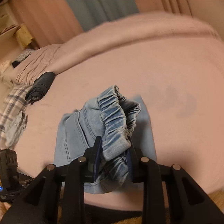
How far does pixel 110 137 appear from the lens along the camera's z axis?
0.105 m

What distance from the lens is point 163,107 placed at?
21.5 cm

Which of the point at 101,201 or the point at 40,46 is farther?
the point at 40,46

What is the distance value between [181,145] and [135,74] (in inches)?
9.86

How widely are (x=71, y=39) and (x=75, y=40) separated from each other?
15.9 cm

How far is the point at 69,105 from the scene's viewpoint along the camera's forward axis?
0.362 meters

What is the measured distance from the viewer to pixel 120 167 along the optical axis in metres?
0.106

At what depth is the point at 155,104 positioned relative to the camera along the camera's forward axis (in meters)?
0.227

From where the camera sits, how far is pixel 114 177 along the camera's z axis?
106 millimetres

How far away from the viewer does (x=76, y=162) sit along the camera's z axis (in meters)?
0.074

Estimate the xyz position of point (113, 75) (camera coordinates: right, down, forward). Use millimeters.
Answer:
(5, -130, 361)

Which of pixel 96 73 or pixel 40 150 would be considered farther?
pixel 96 73

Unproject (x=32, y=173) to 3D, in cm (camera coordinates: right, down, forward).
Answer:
(-28.8, 21.9, 25.0)

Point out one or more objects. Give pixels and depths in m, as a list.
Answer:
- bunched elastic waistband (114, 120): 0.116 m

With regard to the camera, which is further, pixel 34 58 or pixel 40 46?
pixel 40 46

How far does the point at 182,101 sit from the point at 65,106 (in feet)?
1.250

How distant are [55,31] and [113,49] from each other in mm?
1225

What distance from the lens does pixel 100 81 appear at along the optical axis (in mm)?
368
